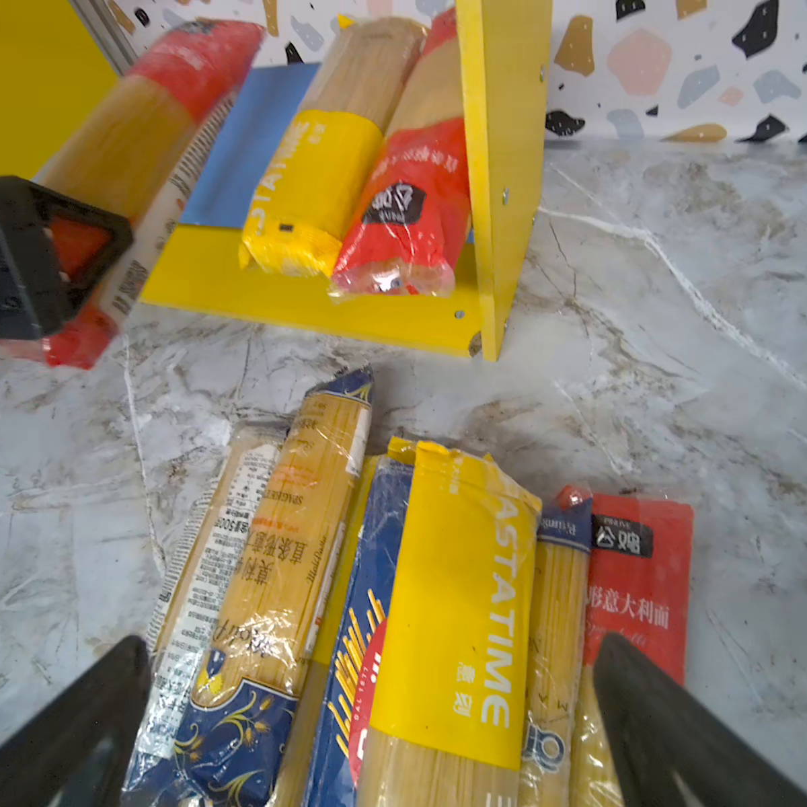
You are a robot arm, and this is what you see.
forward gap from the gripper tips along the gripper's pointing direction to the yellow PASTATIME pack seen at column 452, row 674: 3.5 in
end effector lateral offset to the yellow PASTATIME pack seen at column 452, row 674: Right by 1.7 in
gripper-frame vertical shift to the yellow PASTATIME pack seen at column 452, row 674: Down by 5.5 in
